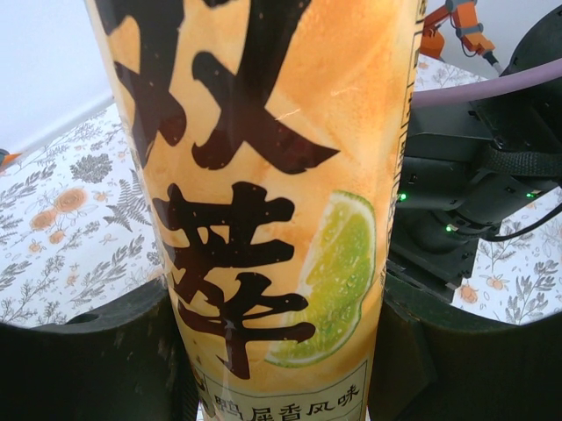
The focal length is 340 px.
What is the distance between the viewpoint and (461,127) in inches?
7.11

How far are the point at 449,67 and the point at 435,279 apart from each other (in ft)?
1.631

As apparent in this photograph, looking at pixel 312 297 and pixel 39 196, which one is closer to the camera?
pixel 312 297

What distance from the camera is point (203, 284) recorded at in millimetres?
70

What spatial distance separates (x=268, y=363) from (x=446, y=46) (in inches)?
31.02

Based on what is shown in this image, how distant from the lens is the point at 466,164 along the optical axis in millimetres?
197

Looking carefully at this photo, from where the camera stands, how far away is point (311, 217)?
0.060 metres

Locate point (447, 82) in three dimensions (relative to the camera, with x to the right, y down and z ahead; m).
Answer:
(0.303, -0.231, 0.608)

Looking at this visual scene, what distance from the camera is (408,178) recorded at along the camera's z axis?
194mm

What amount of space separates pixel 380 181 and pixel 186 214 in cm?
3.6

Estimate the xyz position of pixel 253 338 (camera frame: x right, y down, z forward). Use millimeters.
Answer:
(-5, 27, 73)

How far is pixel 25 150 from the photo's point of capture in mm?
545

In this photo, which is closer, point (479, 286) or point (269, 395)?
point (269, 395)

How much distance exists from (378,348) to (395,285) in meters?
0.019

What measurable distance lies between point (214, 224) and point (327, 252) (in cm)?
2.1

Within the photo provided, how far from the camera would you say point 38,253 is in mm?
423

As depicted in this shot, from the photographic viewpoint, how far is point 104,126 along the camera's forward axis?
1.813ft

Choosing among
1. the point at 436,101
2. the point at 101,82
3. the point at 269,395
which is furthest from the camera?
the point at 101,82

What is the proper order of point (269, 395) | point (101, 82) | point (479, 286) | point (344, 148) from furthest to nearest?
point (101, 82), point (479, 286), point (269, 395), point (344, 148)

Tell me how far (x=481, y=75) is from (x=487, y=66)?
0.020 meters

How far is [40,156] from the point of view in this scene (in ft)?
1.697

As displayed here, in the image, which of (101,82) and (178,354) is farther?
(101,82)

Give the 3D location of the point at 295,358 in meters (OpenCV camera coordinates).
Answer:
(0.004, 0.033, 0.076)
